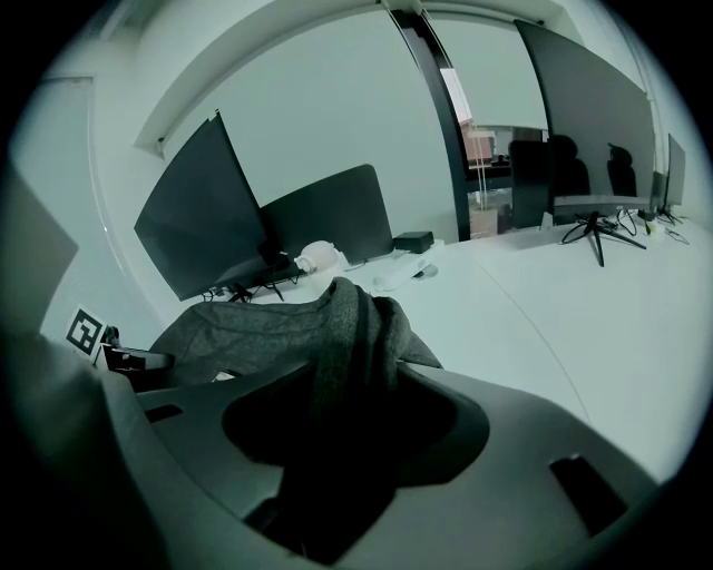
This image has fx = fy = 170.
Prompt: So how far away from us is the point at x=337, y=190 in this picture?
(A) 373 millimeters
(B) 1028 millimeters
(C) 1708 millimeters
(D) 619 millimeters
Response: (A) 373 millimeters

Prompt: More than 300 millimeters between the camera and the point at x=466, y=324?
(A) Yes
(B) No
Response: (B) No

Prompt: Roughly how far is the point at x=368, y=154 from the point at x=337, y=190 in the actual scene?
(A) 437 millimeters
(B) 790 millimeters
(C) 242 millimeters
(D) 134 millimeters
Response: (C) 242 millimeters

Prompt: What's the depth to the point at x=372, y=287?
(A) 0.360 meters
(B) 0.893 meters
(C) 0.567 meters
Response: (A) 0.360 meters

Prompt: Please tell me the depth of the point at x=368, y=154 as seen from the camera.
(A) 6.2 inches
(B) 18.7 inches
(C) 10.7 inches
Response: (B) 18.7 inches

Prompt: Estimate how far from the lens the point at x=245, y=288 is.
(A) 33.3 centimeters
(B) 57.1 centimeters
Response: (B) 57.1 centimeters

